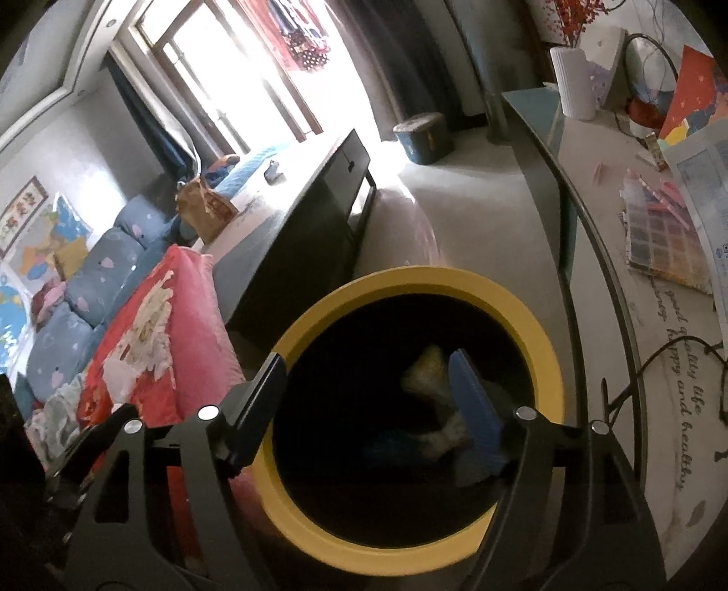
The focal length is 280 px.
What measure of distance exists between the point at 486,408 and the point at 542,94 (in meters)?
1.030

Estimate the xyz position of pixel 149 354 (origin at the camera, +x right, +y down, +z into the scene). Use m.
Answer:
(-0.298, 0.091, 0.298)

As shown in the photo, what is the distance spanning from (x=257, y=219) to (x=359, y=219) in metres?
0.516

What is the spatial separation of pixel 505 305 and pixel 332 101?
2.668 metres

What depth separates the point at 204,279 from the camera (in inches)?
23.56

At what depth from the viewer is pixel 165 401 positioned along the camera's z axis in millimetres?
215

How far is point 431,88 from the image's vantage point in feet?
4.505

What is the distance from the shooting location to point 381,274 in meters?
0.289

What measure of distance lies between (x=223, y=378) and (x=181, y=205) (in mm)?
944

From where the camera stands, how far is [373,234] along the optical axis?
126.8cm

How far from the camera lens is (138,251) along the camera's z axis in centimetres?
212.5

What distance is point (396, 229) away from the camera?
1.221 meters

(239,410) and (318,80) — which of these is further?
(318,80)

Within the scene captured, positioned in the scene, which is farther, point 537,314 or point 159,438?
point 537,314

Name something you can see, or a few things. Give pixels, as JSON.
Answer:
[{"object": "glossy glass-topped table", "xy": [592, 282]}]

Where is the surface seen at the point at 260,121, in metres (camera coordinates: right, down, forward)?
(-0.975, -1.567, 2.149)

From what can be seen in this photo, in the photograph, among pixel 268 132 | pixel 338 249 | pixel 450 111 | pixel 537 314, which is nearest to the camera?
pixel 537 314

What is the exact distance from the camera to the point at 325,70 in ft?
6.931
